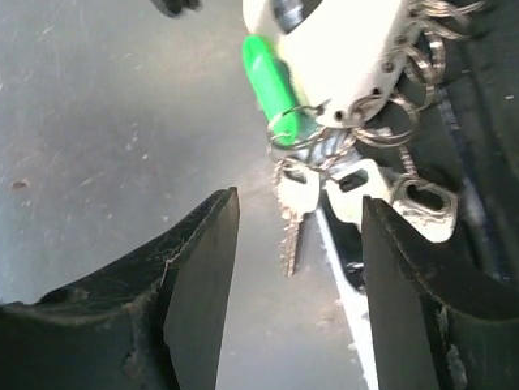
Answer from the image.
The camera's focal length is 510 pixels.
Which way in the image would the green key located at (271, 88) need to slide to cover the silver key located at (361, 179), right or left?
Right
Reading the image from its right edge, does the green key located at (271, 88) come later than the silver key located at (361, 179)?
Yes
